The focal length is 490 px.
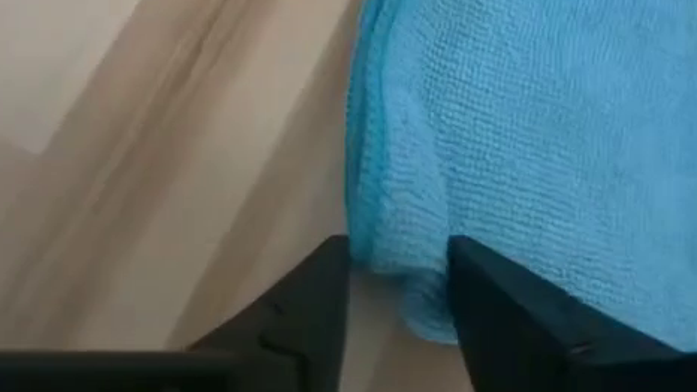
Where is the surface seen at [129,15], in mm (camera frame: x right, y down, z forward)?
(-50, -41, 109)

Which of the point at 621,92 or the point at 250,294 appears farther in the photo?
the point at 621,92

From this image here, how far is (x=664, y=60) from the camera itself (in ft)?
0.44

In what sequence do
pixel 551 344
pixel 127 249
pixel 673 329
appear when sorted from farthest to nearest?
pixel 673 329
pixel 127 249
pixel 551 344

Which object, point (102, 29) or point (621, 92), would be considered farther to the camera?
point (621, 92)

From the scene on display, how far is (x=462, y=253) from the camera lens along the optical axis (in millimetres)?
94

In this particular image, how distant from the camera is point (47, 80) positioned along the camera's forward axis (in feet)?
0.34

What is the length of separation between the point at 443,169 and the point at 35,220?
8.9cm

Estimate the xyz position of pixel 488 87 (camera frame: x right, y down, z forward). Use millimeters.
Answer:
(35, -27, 120)

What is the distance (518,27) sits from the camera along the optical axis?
124 mm

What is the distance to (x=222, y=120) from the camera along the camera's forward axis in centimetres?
11.1

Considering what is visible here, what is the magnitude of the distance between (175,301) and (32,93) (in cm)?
5.4

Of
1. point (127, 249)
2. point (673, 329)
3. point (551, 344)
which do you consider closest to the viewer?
point (551, 344)

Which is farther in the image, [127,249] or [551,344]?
[127,249]

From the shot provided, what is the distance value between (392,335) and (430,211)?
0.093 feet

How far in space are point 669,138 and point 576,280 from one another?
0.168ft

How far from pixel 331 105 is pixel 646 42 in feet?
0.30

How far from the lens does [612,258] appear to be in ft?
0.40

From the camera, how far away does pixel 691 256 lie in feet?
0.42

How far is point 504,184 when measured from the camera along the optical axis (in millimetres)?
117

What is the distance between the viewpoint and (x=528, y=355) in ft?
0.22

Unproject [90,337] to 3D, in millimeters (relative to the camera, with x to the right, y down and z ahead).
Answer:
(-52, 28, 99)

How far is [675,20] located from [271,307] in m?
0.14
